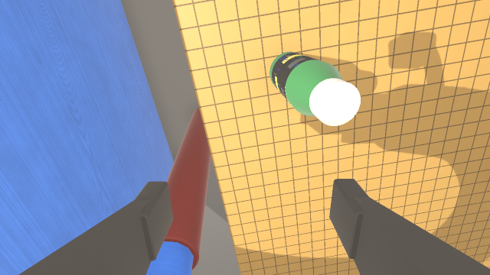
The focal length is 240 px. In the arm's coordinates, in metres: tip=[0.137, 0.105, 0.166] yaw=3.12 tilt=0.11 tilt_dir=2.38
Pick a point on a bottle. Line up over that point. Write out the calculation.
Bottle: at (315, 88)
Going straight down, the gripper lands at: (234, 93)
Offset right in the image ≈ 0.051 m
Offset up in the image ≈ 0.031 m
Image right, in the arm's axes = (cos(yaw), sin(yaw)) = (cos(3.12), sin(3.12)) = (-1.000, 0.022)
Image up, in the arm's axes = (-sin(yaw), cos(yaw)) = (-0.022, -1.000)
Move = offset right × image right + offset up × image up = 0.051 × (-1.000, 0.022) + 0.031 × (-0.022, -1.000) = (-0.052, -0.030) m
New position = tip + move = (0.137, 0.105) + (-0.052, -0.030) = (0.085, 0.075) m
Distance to move = √((-0.052)² + (-0.030)²) = 0.060 m
Lined up before moving (within 0.02 m)? 0.060 ≥ 0.02, so no
